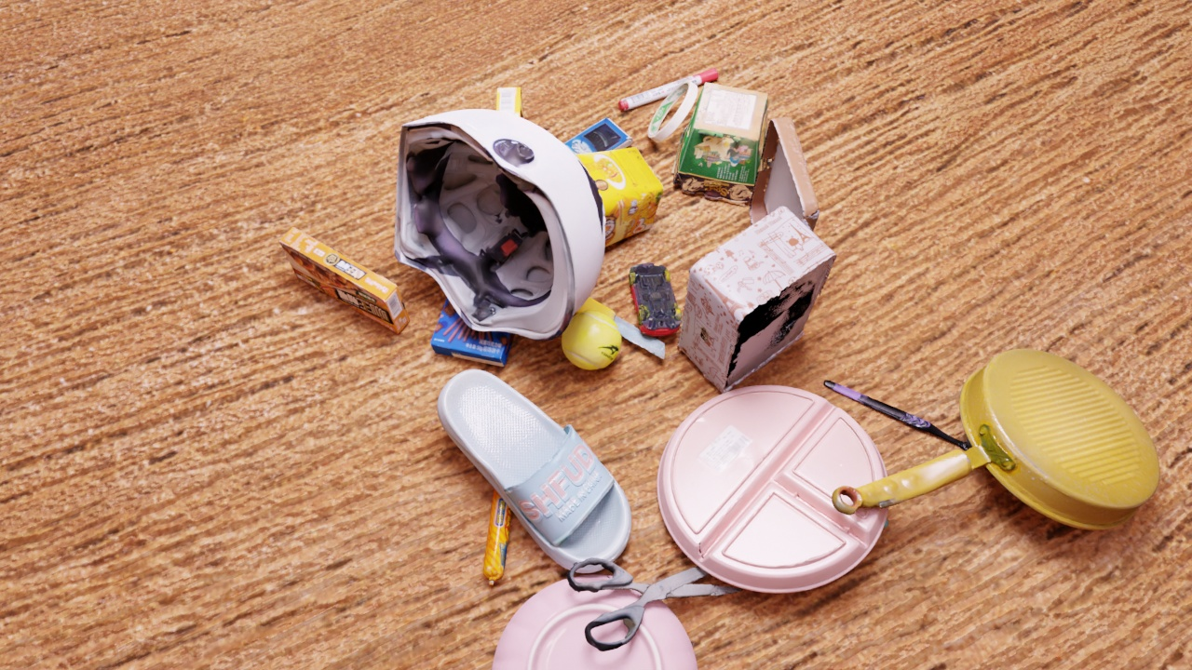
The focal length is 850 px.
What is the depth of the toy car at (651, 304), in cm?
97.9
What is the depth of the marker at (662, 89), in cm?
115.0
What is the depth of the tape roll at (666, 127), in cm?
108.9
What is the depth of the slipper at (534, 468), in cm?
84.7
